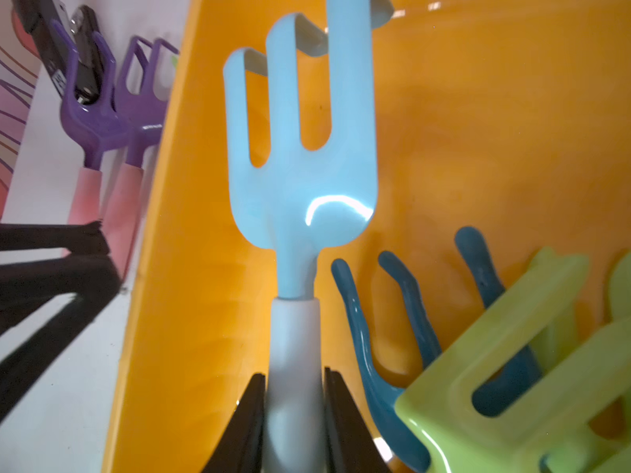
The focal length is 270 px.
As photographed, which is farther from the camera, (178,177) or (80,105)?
(80,105)

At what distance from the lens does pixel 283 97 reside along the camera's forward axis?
95 millimetres

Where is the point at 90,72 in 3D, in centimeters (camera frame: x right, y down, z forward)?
(-22.8, -15.5, 25.3)

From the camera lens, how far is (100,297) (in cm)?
10.8

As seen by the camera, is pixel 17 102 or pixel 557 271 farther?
pixel 17 102

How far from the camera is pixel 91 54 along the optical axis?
0.857 ft

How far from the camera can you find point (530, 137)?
0.128 metres

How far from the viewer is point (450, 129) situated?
0.462 feet

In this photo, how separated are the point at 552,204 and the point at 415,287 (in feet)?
0.220

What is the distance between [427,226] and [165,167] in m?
0.133

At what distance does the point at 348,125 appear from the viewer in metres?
0.081

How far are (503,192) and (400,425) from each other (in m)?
0.114

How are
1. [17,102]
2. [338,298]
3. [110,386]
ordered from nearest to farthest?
[338,298] < [110,386] < [17,102]

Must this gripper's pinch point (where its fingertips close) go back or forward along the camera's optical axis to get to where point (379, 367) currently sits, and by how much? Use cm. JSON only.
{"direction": "forward", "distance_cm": 5.0}

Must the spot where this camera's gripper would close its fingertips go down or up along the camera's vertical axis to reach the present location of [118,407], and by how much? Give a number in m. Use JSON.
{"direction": "down", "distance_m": 0.022}

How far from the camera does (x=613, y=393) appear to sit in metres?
0.097

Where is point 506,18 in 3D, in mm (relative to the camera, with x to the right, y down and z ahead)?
(92, -98, 134)

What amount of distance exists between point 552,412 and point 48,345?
7.43 inches

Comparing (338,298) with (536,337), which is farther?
(338,298)

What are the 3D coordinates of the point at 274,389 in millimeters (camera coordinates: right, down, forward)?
(-13, 44, 81)

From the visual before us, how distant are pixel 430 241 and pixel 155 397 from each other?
0.516ft

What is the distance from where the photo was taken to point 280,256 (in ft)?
0.303

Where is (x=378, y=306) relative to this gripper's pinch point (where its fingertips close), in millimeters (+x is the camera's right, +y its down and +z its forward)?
(39, -15, 53)

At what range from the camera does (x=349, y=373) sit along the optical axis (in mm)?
150

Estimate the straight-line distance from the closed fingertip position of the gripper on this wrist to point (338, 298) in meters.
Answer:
0.066

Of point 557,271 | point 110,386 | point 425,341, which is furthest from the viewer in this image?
point 110,386

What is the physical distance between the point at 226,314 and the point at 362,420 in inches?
4.56
